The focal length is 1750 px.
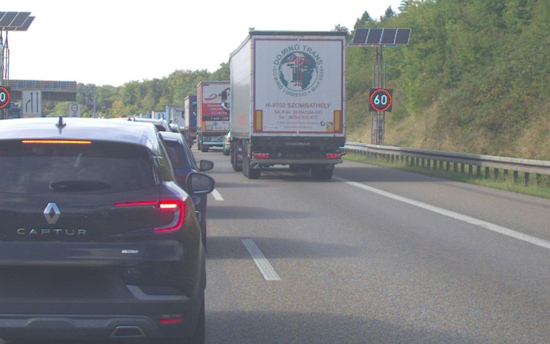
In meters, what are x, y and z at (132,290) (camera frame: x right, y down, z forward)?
(-0.80, 0.66, 9.80)

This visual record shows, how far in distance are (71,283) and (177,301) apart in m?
0.60

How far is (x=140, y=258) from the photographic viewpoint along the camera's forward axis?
986 centimetres

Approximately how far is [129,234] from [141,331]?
0.55 m

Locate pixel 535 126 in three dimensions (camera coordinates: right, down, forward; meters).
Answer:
(9.10, -1.58, 61.55)

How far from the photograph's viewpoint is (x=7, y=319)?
381 inches

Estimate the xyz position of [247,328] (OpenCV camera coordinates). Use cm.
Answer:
(-20, 116, 1301)

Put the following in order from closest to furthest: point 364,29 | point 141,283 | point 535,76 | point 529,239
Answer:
point 141,283 < point 529,239 < point 364,29 < point 535,76

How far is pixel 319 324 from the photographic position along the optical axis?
528 inches

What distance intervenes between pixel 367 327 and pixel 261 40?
33204 mm

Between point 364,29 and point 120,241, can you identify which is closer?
point 120,241

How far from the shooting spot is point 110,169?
9.98 meters

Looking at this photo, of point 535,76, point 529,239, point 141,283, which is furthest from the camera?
point 535,76

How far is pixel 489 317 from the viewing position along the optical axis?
14.0 meters

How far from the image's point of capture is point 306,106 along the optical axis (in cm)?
4638

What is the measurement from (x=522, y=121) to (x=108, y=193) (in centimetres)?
5370

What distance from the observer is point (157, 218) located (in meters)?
9.91

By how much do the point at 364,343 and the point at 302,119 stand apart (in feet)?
112

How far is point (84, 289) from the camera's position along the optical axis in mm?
9821

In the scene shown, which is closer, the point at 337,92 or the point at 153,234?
the point at 153,234

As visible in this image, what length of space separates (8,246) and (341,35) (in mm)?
36914

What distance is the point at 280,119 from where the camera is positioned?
46.1 meters

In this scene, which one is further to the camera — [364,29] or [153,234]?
[364,29]
